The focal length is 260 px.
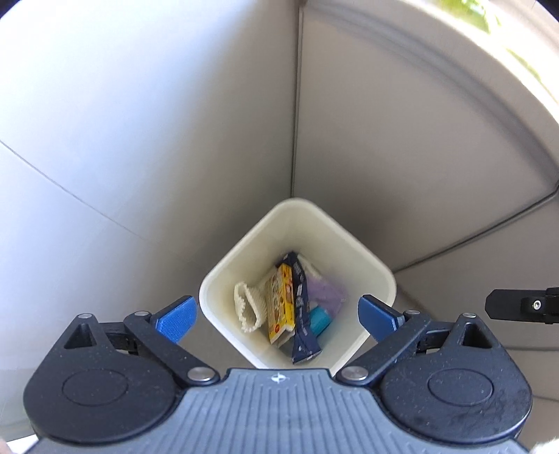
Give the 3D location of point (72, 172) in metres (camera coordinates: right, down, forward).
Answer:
(-0.215, -0.072, 0.208)

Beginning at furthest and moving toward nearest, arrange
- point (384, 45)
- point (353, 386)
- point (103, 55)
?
point (384, 45)
point (103, 55)
point (353, 386)

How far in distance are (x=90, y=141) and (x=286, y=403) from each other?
0.281 meters

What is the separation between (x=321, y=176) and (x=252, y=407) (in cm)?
49.3

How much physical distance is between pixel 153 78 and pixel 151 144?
3.44 inches

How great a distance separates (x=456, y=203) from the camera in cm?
28.5

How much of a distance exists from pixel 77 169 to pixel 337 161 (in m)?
0.390

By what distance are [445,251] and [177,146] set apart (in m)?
0.452

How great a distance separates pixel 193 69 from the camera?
23.8 centimetres

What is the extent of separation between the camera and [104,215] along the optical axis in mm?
288

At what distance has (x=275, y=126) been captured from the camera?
17.45 inches

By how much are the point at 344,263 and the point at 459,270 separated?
22.2 centimetres

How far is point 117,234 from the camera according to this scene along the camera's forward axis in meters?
0.331

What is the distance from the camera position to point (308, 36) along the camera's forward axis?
23.7 centimetres

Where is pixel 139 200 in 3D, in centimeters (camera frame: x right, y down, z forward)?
(-18.8, -5.4, 32.5)

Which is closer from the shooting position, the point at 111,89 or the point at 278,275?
the point at 111,89

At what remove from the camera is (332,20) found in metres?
0.195

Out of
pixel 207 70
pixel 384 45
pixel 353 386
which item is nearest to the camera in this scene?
pixel 353 386

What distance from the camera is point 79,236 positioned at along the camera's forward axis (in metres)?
0.271

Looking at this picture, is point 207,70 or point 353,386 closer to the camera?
point 353,386

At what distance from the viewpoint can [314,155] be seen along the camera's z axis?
1.517ft

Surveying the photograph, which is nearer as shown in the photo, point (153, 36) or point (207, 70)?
point (153, 36)

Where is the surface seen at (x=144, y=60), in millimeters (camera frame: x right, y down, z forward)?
(-127, -174, 184)
